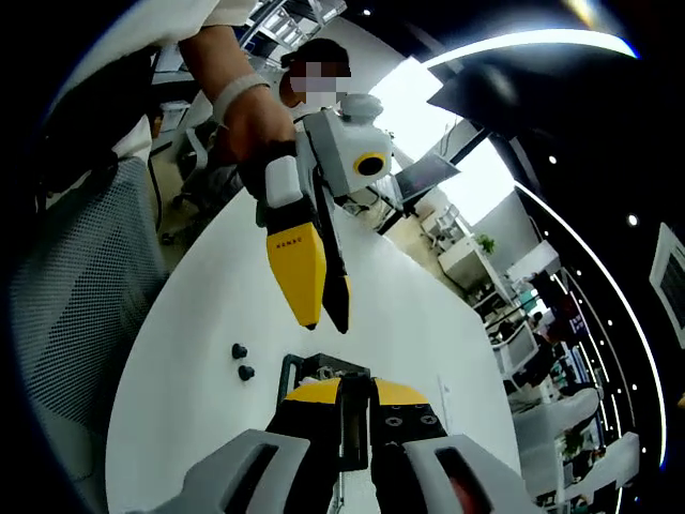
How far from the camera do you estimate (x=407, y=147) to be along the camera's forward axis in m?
3.44

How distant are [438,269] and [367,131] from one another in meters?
3.79

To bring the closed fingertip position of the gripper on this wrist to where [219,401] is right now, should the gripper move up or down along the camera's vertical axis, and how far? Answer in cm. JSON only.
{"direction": "down", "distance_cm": 7.6}

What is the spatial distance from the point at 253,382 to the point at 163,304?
142 millimetres

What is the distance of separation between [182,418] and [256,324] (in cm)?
15.9

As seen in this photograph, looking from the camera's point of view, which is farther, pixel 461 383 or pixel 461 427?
pixel 461 383

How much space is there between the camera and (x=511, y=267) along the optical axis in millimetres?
4472

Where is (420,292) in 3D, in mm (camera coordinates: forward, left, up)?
(691, -212, -66)

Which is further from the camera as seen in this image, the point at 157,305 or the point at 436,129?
the point at 436,129

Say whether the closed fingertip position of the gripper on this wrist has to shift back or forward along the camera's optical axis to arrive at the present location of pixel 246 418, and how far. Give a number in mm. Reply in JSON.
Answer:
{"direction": "forward", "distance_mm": 65}

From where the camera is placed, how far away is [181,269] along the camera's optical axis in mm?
238

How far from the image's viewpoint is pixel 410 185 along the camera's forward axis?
0.79m

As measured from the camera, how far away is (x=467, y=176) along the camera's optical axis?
3696mm

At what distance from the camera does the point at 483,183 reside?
145.97 inches

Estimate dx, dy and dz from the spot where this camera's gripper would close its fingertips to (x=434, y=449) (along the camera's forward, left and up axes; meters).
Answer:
(-0.075, -0.021, 0.007)

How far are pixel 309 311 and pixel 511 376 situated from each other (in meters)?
2.47

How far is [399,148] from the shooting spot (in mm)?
3461

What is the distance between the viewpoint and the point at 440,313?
70.6 cm

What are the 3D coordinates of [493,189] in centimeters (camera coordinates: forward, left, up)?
(372.3, -285.1, 167.0)

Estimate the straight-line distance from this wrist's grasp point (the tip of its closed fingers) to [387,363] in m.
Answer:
0.30

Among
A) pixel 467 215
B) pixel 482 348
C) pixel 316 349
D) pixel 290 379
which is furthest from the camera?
pixel 467 215

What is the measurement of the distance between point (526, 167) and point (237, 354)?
15.107ft

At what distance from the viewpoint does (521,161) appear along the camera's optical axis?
2837 mm

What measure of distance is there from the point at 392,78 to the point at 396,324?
3.96 metres

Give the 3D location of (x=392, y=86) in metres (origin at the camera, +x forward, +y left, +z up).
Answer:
(2.756, -0.648, 3.033)

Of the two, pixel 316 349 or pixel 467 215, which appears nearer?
pixel 316 349

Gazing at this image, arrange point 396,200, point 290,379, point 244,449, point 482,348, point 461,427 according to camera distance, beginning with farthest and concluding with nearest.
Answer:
point 482,348
point 396,200
point 461,427
point 290,379
point 244,449
